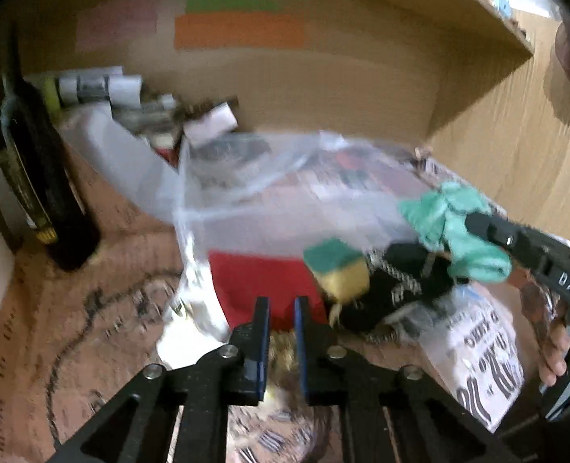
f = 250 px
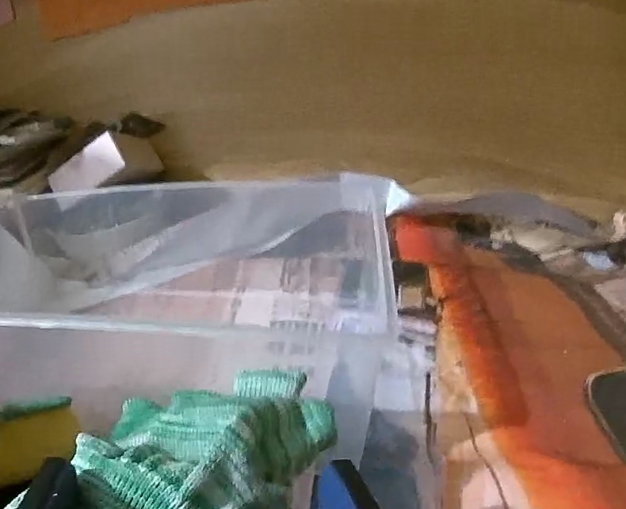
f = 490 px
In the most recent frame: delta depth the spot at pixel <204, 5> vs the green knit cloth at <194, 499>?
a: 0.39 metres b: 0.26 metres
b: 0.26 metres
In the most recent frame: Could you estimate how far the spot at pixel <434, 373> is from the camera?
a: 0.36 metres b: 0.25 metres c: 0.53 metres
b: 0.25 metres
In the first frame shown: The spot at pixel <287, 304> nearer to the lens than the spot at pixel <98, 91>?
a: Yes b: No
a: Yes
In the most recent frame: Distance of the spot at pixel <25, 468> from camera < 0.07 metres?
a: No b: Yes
a: No
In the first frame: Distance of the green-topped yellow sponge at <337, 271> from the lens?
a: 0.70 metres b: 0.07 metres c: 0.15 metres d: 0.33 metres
c: 0.15 metres
